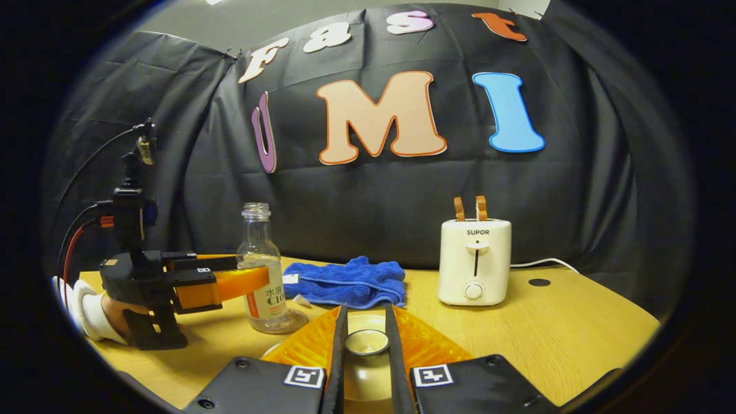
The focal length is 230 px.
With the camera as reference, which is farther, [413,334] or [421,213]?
[421,213]

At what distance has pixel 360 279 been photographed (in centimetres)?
39.2

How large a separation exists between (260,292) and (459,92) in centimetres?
69.3

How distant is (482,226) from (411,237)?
28.8 cm

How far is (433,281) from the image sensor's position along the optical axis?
0.501 metres

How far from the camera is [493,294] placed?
30.3cm

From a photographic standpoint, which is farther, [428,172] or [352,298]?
[428,172]

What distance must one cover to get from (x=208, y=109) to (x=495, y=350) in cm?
138.4

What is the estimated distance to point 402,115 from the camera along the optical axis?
568mm

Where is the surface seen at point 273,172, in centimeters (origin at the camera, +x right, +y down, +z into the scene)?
(-32.3, -13.5, 69.8)

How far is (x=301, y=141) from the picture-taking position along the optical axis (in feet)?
2.200

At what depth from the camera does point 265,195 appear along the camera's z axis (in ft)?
2.229

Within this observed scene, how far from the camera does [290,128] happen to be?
2.232ft

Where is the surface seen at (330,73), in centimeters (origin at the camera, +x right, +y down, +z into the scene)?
(-13.2, -53.3, 63.2)

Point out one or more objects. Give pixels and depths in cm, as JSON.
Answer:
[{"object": "teacup", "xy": [369, 380], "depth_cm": 7.7}]

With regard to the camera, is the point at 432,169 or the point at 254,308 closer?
the point at 254,308

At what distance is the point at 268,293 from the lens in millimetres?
234

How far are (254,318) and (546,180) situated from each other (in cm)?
69.6
